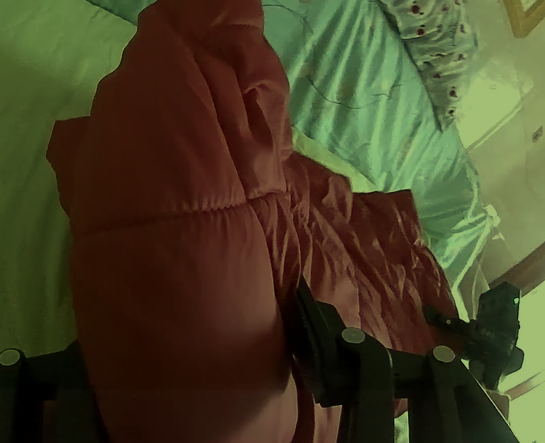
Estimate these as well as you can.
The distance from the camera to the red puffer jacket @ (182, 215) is 7.8 cm.
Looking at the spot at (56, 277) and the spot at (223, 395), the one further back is the spot at (56, 277).
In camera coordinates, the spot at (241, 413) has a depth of 7.4 cm.
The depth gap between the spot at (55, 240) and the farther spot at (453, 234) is 99.4 cm.
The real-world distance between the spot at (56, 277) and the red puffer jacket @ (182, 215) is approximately 16.3 cm.
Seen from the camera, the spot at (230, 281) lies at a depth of 8.0 cm.
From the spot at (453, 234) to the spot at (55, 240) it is 134.7 cm.
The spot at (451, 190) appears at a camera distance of 111.5 cm.
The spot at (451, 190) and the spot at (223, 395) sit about 127.7 cm from each other.
